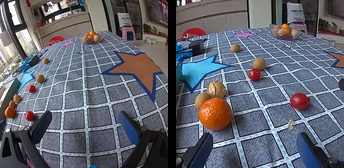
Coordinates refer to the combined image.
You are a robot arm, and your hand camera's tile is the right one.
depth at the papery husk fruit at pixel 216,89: 176 millimetres.
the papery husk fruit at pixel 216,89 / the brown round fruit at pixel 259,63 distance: 107 millimetres.
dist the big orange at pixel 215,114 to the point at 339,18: 3397 millimetres.
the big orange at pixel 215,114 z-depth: 125 millimetres.
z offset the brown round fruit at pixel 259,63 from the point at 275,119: 98 millimetres.
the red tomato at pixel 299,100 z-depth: 158 millimetres.
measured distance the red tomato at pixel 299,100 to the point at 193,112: 147 millimetres.
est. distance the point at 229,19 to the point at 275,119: 1619 millimetres.
